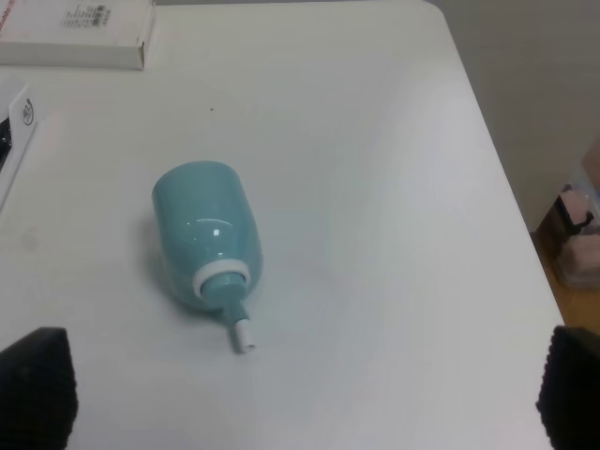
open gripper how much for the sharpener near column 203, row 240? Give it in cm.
approximately 6.2 centimeters
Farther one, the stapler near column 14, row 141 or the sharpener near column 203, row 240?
the stapler
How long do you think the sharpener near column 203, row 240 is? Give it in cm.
approximately 11.4 centimeters
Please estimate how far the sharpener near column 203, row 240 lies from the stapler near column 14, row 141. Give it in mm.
approximately 230 millimeters
